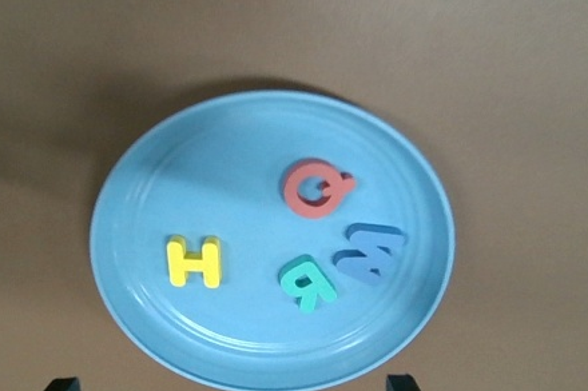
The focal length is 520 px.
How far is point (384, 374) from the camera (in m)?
0.354
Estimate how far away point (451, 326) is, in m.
0.336
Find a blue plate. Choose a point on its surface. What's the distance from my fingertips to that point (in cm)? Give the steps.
Where the fingertips would meet: pixel (234, 382), depth ≈ 16.4 cm
Blue plate: pixel (202, 178), depth ≈ 28.1 cm
Forward = object depth - fingertip depth = 28.1 - 16.4 = 11.7 cm
Right of the fingertips ≈ -2.5 cm
Down from the fingertips ≈ -6.9 cm
Straight-line distance = sqrt(forward^2 + right^2 + down^2) = sqrt(11.7^2 + (-2.5)^2 + (-6.9)^2) = 13.8 cm
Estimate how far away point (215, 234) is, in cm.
29.7
